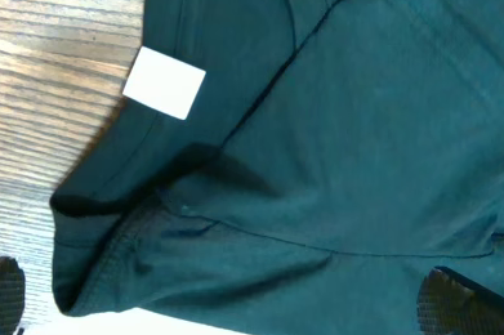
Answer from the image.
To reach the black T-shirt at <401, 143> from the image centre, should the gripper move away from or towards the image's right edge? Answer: towards
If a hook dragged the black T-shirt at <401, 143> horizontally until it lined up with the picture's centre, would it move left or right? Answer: left
